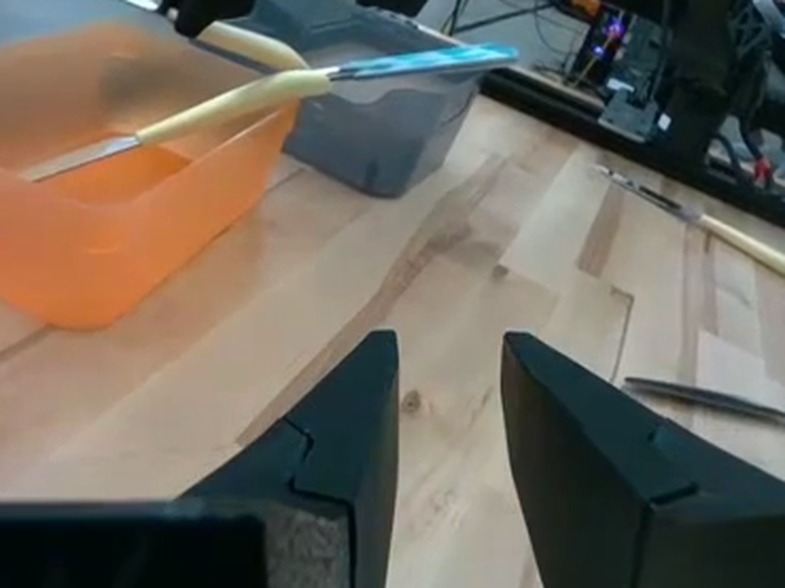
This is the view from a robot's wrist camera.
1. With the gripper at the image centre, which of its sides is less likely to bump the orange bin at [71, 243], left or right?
Right.
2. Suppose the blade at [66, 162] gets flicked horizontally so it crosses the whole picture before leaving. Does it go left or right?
Right.
